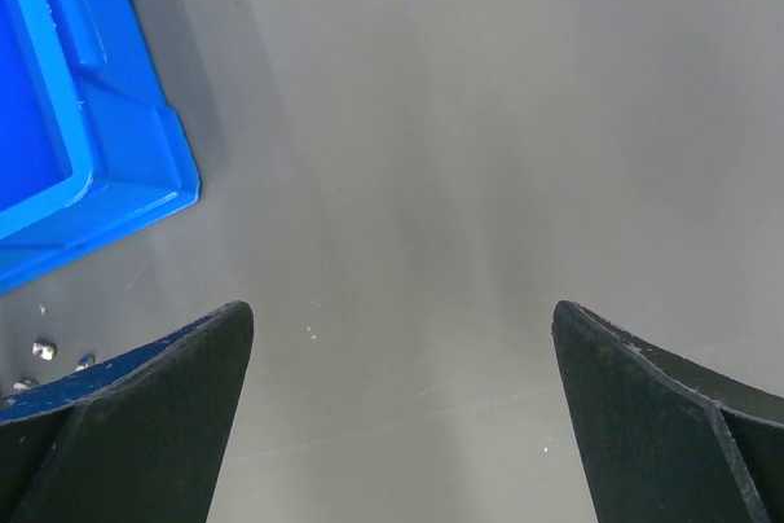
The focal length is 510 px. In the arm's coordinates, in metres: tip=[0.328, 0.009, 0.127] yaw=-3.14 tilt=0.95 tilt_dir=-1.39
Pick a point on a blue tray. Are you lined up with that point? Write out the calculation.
Blue tray: at (96, 158)
Going straight down, the gripper lands at: (456, 295)
Gap right in the picture ≈ -0.141 m
Gap up in the picture ≈ 0.059 m
Picture right, in the arm's axes = (cos(yaw), sin(yaw)) = (cos(-3.14), sin(-3.14)) = (-1.000, -0.002)
Picture up, in the arm's axes = (-sin(yaw), cos(yaw)) = (0.002, -1.000)
Move = gap right × picture right + gap up × picture up = -0.141 × (-1.000, -0.002) + 0.059 × (0.002, -1.000) = (0.141, -0.059) m
Target = tip + move = (0.328, 0.009) + (0.141, -0.059) = (0.469, -0.050) m
Length of the move = √(0.141² + (-0.059)²) = 0.153 m
Lined up (within 0.02 m)? 0.153 ≥ 0.02, so no
